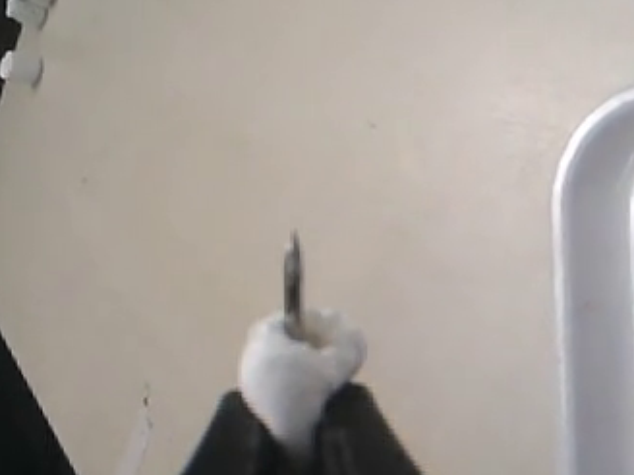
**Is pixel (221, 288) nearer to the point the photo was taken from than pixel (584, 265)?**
No

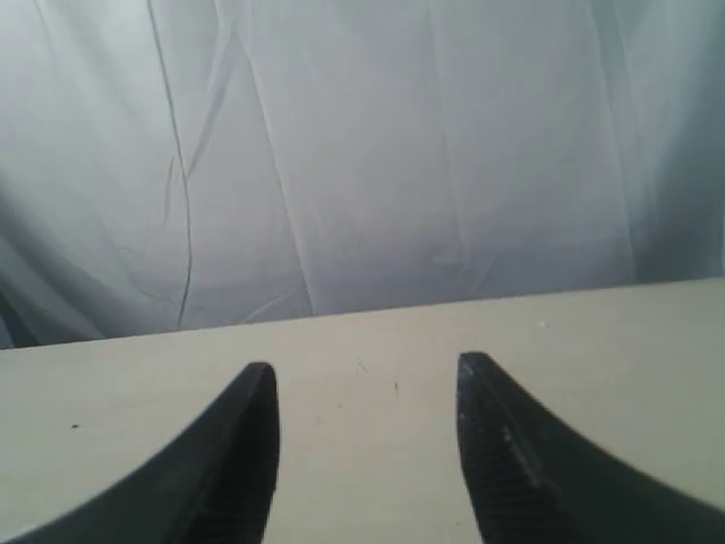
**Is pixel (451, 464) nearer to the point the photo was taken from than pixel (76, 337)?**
Yes

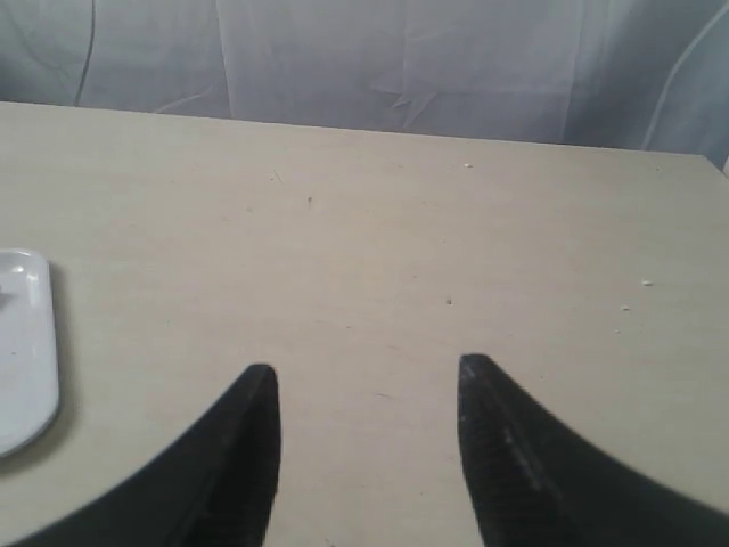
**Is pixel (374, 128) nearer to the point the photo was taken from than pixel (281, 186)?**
No

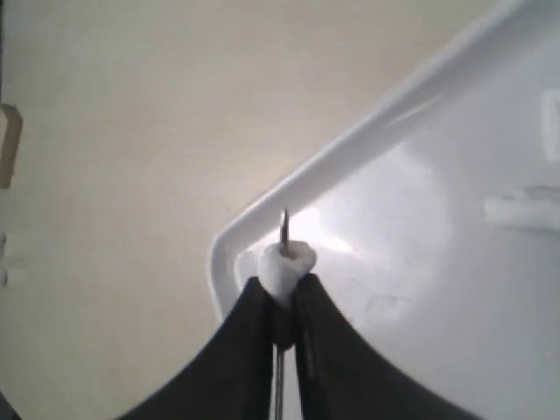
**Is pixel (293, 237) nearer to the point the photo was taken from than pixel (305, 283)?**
No

